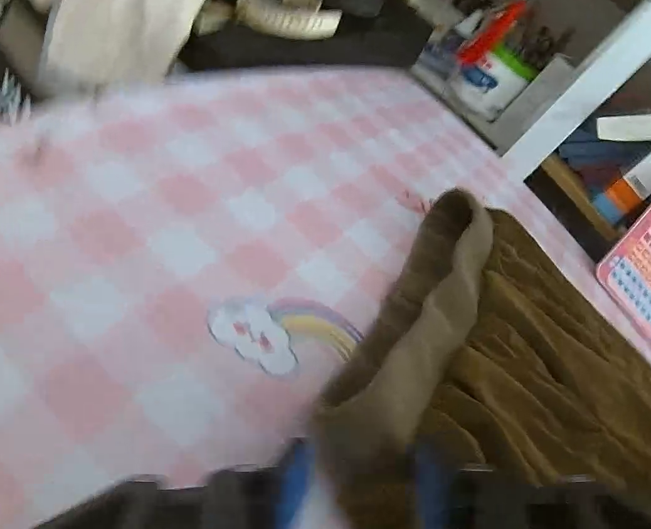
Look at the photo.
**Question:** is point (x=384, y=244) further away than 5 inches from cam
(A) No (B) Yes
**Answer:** B

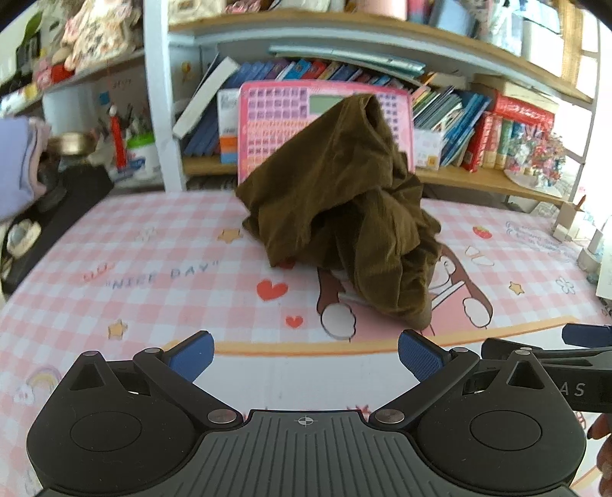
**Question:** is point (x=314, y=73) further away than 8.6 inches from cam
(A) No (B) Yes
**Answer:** B

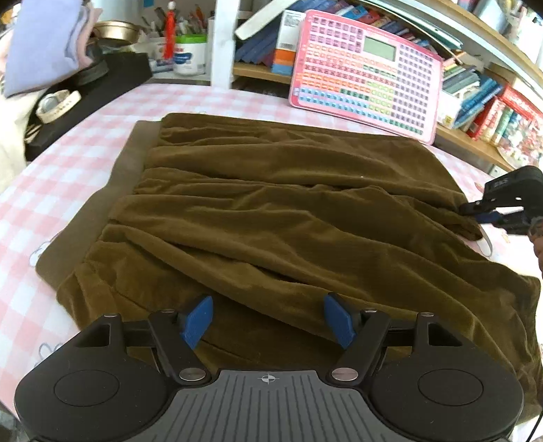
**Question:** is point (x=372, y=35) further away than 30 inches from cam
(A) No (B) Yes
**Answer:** A

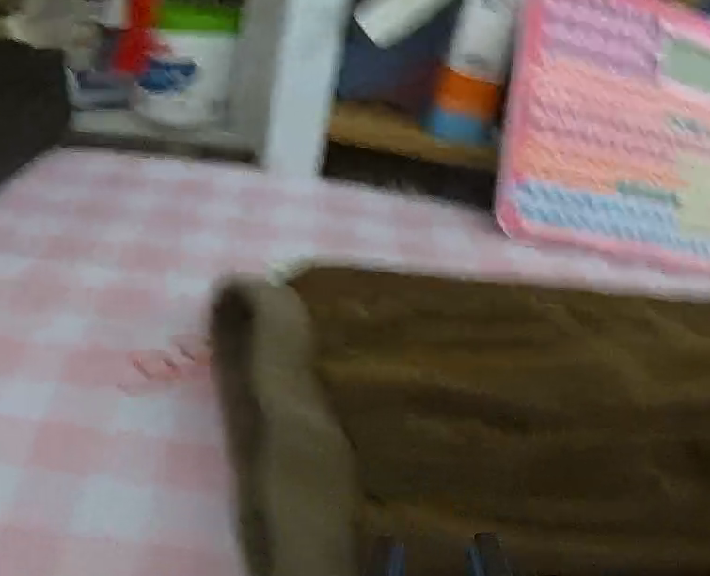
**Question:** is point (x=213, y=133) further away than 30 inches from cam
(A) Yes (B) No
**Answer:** B

